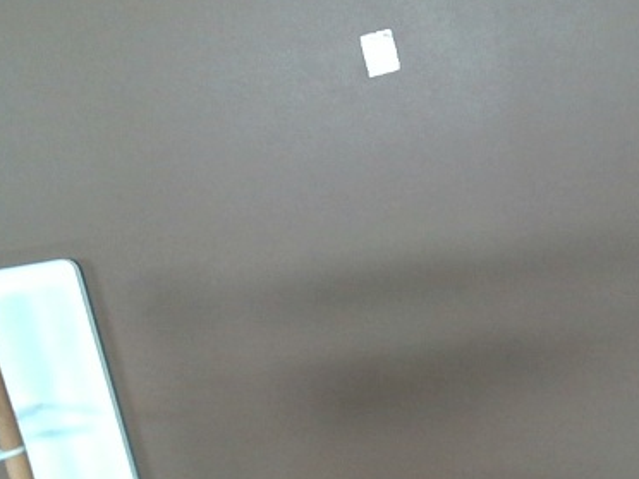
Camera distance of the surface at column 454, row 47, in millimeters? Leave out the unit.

506

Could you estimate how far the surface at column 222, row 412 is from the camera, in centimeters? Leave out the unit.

57.7

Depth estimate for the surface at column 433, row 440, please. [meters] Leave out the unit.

0.554

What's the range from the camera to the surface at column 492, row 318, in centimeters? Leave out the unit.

53.2

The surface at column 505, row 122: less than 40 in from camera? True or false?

true

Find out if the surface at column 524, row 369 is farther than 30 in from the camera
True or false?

false

